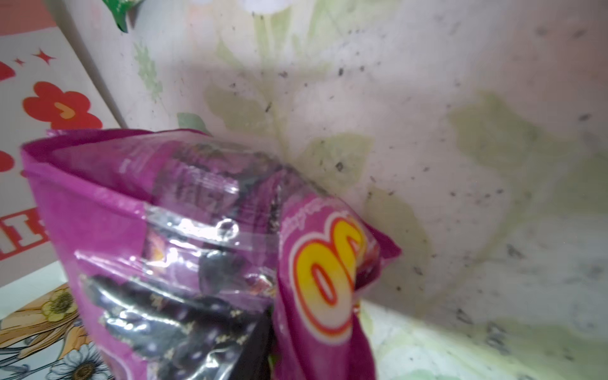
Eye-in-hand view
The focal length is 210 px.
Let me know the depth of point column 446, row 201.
0.075 metres.
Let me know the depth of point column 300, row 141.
0.097 metres.
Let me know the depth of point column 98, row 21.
0.151 metres.
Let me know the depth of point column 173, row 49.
0.121 metres.
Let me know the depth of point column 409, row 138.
0.075 metres.
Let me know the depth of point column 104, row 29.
0.150 metres.
